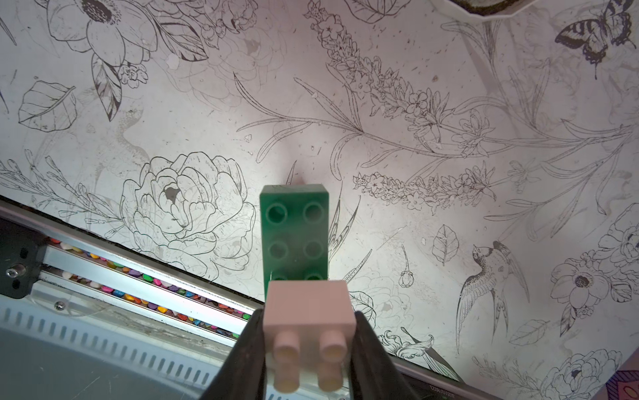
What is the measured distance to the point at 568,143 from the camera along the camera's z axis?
25.1cm

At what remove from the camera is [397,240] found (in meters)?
0.262

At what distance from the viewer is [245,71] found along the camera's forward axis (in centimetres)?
20.7

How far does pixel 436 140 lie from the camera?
23.8cm

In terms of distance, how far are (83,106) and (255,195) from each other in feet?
0.555

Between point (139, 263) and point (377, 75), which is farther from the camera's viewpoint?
point (139, 263)

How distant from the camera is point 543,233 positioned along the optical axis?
27.6 centimetres

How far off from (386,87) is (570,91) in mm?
202

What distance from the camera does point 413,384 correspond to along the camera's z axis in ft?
0.201

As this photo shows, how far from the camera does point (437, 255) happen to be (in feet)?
0.889

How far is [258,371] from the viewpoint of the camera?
70 mm

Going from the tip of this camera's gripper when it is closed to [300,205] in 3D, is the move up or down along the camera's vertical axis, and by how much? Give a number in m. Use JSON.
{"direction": "up", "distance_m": 0.047}

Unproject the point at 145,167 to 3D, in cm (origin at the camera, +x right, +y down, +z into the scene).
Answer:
(-16.0, -2.6, 21.9)

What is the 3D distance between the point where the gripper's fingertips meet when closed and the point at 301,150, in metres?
0.163

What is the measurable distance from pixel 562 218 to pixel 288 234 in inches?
14.29

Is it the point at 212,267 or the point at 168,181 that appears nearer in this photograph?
the point at 168,181

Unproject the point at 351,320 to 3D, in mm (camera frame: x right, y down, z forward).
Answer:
(14, 40, 77)

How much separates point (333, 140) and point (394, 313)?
21.8 cm

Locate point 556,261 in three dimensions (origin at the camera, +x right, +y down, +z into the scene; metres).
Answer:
(0.318, 0.078, 0.288)

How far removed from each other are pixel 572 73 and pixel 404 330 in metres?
0.326

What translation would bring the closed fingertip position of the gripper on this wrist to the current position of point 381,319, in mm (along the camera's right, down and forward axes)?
(92, 96, 191)

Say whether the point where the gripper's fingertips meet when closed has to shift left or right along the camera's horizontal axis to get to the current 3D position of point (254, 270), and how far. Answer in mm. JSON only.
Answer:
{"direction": "left", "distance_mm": 63}

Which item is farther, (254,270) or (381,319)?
(381,319)

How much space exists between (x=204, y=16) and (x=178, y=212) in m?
0.172

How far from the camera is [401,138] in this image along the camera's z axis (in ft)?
0.766
